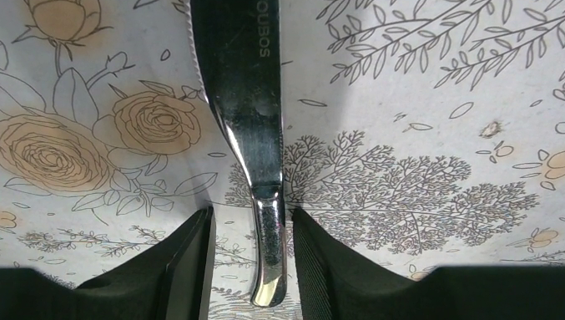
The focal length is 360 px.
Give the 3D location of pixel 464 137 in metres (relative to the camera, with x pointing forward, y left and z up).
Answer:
(0.122, -0.060, 0.007)

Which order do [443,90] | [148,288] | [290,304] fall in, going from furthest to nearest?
[290,304] > [443,90] > [148,288]

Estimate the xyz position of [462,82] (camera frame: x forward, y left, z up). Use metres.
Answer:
(0.105, -0.051, 0.022)

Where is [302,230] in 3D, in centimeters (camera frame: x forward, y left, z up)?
(11.5, -0.6, -2.2)

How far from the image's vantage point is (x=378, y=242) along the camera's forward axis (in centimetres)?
17.1

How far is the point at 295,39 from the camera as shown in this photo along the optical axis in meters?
0.091

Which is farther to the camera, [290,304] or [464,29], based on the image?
[290,304]

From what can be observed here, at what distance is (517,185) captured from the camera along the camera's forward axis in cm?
14.4

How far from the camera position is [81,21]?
83 mm

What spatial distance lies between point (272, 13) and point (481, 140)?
0.084m

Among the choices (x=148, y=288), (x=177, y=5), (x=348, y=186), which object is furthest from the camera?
(x=348, y=186)

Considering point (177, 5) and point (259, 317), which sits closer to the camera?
point (177, 5)

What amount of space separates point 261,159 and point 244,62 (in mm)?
34

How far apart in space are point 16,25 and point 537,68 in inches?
5.39

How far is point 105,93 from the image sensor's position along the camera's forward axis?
0.098 meters

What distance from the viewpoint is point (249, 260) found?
0.178 m

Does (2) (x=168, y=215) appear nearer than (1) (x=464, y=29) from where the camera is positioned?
No

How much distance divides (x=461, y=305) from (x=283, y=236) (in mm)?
116

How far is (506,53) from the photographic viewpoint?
0.100 m

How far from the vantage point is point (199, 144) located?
116 mm

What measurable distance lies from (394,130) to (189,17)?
0.071 meters

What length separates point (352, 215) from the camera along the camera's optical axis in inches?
6.02

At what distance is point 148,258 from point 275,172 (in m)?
0.049
